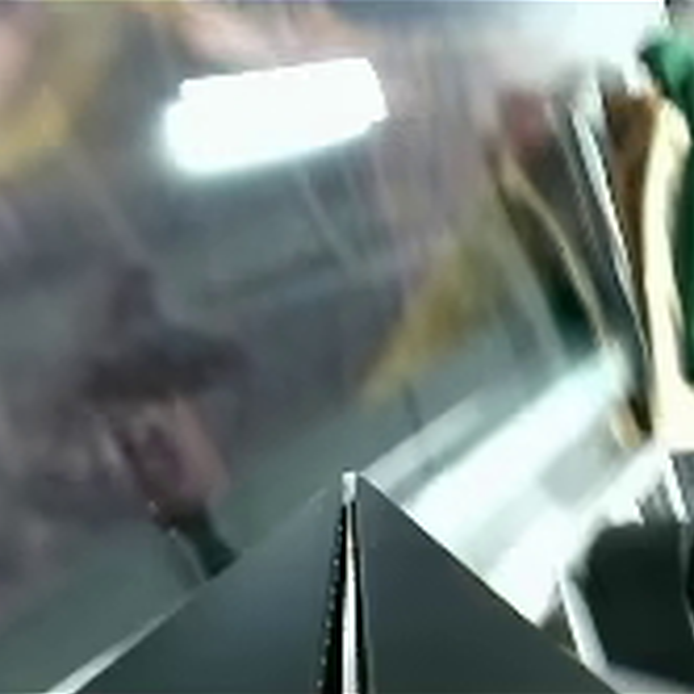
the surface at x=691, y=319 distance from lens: 86.0 centimeters.
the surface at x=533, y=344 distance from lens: 73.3 centimeters.
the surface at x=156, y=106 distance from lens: 47.0 centimeters.
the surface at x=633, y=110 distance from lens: 83.1 centimeters.
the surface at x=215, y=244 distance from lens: 48.9 centimeters.
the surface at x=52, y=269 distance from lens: 41.1 centimeters.
